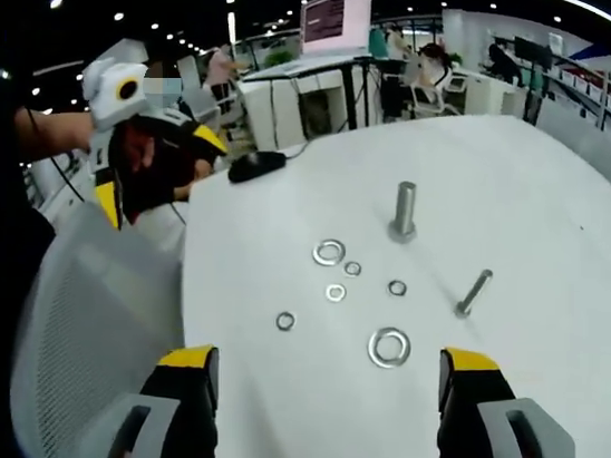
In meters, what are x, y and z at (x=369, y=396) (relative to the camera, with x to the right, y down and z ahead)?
(0.046, 0.122, 0.137)

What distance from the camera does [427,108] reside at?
6.025ft

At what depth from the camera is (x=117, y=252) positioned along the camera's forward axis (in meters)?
0.23

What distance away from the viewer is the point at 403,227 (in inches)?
9.11

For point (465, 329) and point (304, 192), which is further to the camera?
point (304, 192)

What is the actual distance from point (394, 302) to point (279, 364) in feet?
0.37

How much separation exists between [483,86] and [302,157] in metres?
3.19

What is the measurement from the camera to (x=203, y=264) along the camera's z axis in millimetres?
273

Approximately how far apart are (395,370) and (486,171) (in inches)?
14.90

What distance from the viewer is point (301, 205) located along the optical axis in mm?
321

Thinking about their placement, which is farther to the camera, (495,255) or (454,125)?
(454,125)

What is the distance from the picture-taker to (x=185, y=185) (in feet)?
2.77

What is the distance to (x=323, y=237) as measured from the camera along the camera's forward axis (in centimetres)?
26.8

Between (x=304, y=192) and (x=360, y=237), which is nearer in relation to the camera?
(x=360, y=237)

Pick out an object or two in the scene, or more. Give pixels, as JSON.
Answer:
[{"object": "white table", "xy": [533, 200]}]

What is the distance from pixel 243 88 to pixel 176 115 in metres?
2.10

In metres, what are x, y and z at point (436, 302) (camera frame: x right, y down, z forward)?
(0.117, 0.064, 0.182)

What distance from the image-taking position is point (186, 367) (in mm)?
64
